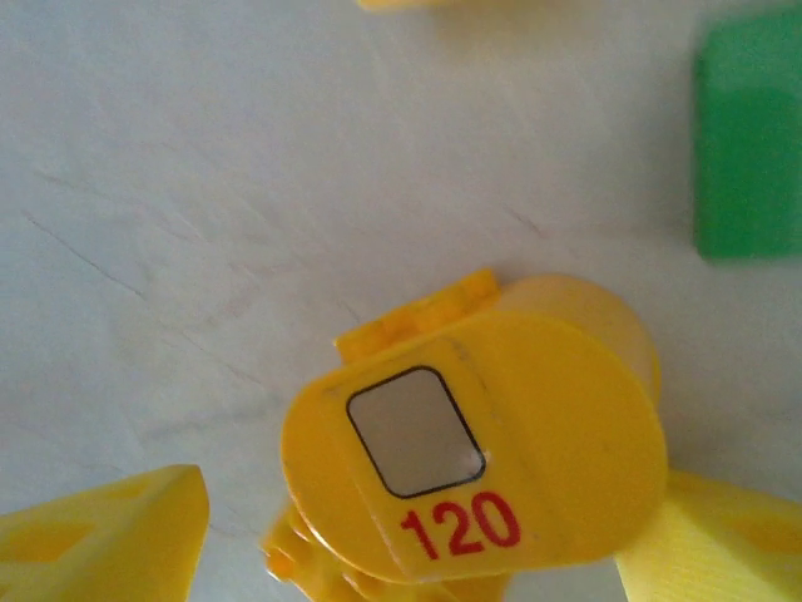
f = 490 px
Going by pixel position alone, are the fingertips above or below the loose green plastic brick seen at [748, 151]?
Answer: below
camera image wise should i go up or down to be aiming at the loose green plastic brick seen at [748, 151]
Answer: up
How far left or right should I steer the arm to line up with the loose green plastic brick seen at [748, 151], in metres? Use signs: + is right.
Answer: 0.043
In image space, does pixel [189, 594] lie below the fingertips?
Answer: yes
